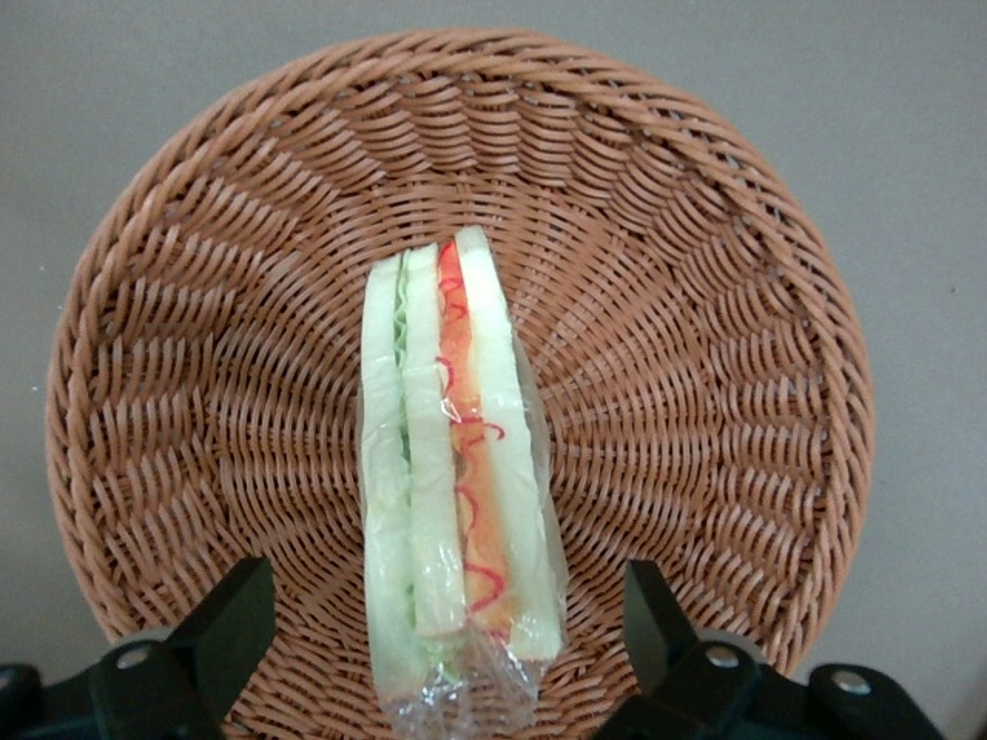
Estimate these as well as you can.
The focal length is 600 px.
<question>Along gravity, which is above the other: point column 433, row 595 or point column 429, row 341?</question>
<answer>Point column 433, row 595.</answer>
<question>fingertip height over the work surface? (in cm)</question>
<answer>Roughly 10.6 centimeters.</answer>
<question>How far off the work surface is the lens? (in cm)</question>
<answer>Roughly 26.0 centimeters.</answer>
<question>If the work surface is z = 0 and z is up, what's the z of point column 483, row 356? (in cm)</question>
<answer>Roughly 7.7 centimeters.</answer>
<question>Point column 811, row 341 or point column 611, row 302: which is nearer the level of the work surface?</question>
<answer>Point column 611, row 302.</answer>
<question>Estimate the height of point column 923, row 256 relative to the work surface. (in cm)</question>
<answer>Roughly 0.0 centimeters.</answer>
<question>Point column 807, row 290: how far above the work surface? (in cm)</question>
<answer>Roughly 6.2 centimeters.</answer>
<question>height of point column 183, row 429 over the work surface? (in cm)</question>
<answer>Roughly 1.9 centimeters.</answer>
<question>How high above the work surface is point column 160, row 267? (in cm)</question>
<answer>Roughly 4.4 centimeters.</answer>
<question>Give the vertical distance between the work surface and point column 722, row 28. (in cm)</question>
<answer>Roughly 0.0 centimeters.</answer>
